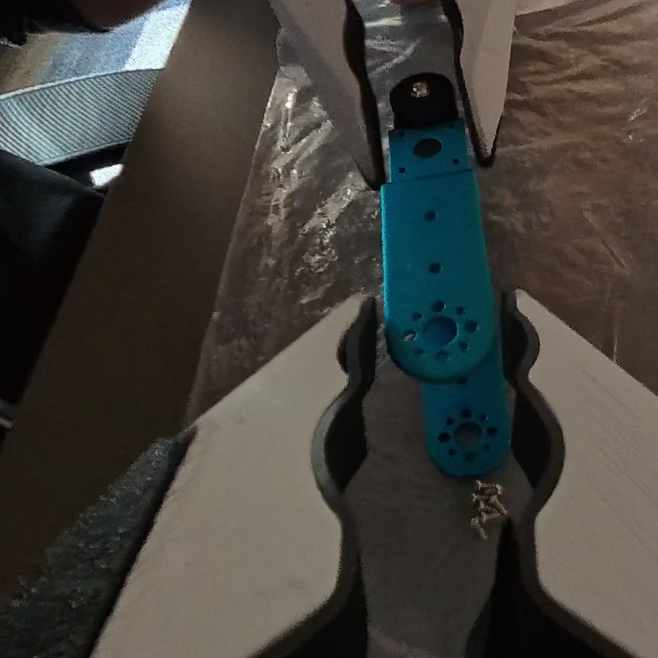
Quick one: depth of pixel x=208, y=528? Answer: 8.2 cm
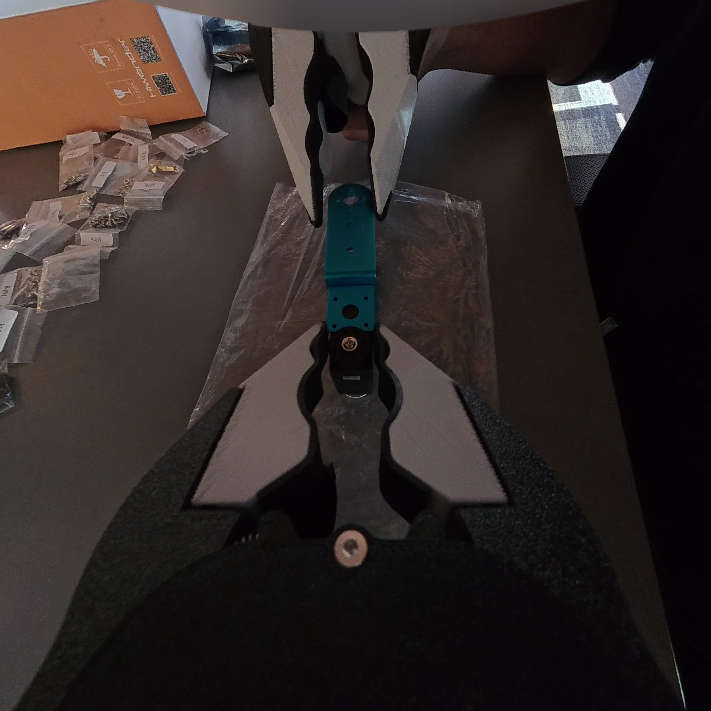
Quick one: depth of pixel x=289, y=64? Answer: 15.6 cm
